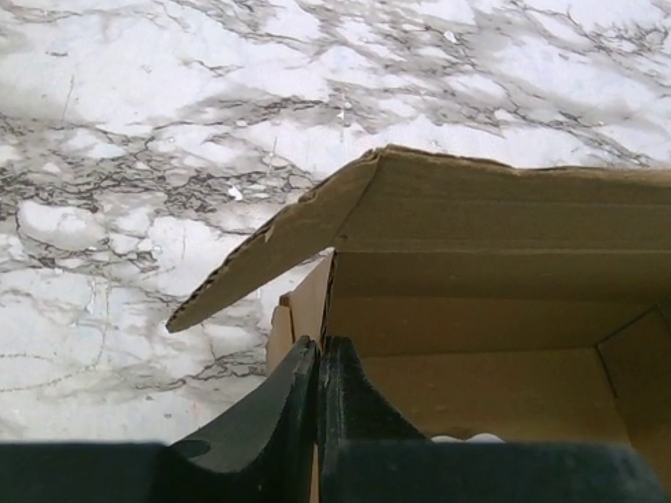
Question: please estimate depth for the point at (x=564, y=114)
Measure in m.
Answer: The depth is 0.370 metres.

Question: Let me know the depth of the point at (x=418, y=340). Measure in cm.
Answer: I'd say 24.1 centimetres.

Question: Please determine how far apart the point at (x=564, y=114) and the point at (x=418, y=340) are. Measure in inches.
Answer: 8.7 inches

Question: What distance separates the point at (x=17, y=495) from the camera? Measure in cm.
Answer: Somewhere near 3.2 centimetres.

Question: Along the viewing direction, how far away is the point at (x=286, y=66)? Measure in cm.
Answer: It's about 33.5 centimetres away.

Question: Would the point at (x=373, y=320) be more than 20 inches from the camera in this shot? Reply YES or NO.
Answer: NO

